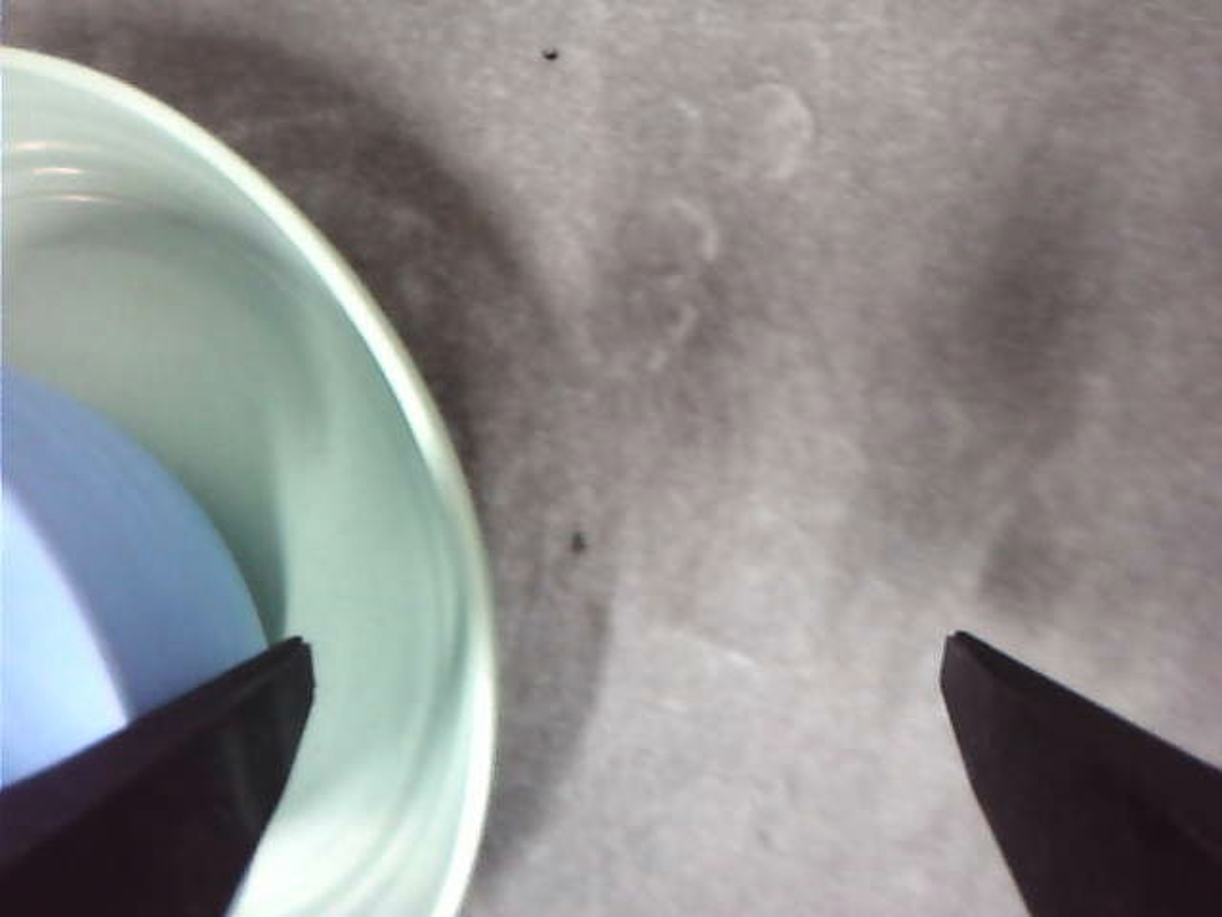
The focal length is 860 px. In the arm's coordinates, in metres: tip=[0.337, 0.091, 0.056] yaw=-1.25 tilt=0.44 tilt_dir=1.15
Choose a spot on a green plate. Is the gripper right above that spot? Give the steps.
Green plate: pixel (176, 297)
Going straight down, the gripper lands at: (687, 610)
Offset right in the image ~ -0.103 m
Offset up in the image ~ 0.056 m
Image right, in the arm's axes = (cos(yaw), sin(yaw)) = (cos(-1.25), sin(-1.25)) = (0.315, -0.949)
Image up, in the arm's axes = (-sin(yaw), cos(yaw)) = (0.949, 0.315)
Move = offset right * image right + offset up * image up = -0.103 * (0.315, -0.949) + 0.056 * (0.949, 0.315) = (0.021, 0.115) m
Goal = tip + move = (0.337, 0.091) + (0.021, 0.115) = (0.358, 0.206) m
Distance to move = sqrt(0.021**2 + 0.115**2) = 0.117 m
Lined up (within 0.02 m)? 0.117 >= 0.02, so no
